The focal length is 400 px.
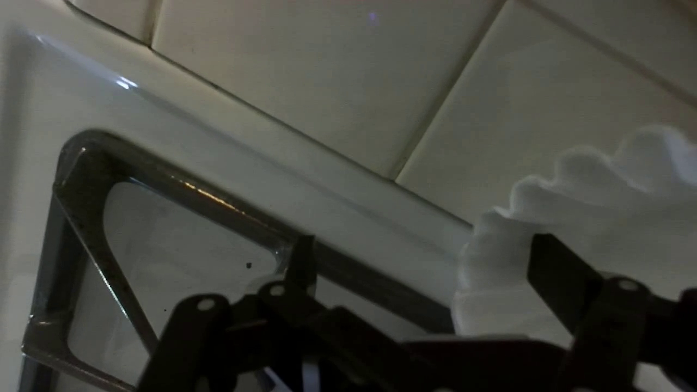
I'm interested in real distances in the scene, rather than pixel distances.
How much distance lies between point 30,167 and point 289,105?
13.8 centimetres

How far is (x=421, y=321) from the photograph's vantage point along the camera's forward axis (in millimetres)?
207

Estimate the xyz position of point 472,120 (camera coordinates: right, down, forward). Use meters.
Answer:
(0.048, -0.031, 0.158)

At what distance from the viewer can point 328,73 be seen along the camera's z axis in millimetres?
157

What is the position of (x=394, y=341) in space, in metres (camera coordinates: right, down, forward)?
(0.009, 0.031, 0.087)

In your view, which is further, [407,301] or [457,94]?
[407,301]

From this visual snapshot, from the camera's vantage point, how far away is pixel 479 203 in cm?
17.3

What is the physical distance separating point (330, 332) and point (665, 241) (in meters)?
0.16

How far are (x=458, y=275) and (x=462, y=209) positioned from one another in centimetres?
3.7

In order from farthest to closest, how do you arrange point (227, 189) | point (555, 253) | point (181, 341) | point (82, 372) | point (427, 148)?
point (82, 372) → point (227, 189) → point (427, 148) → point (555, 253) → point (181, 341)

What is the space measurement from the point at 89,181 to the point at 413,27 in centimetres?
15.3

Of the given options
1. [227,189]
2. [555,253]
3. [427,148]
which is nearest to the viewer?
[555,253]

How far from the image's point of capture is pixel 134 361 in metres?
0.29

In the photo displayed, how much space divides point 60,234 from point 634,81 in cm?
26.6

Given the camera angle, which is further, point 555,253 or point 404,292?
point 404,292

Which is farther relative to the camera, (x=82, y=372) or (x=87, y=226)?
(x=82, y=372)

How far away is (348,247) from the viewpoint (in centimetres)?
19.6

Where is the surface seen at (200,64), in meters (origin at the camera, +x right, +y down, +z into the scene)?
(-0.061, -0.055, 0.163)

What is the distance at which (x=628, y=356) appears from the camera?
0.08 metres

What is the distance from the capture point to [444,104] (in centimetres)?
15.7

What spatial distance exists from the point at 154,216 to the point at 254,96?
11.3 cm

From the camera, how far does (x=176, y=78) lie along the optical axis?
0.544 ft

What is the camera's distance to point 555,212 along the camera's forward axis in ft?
0.56
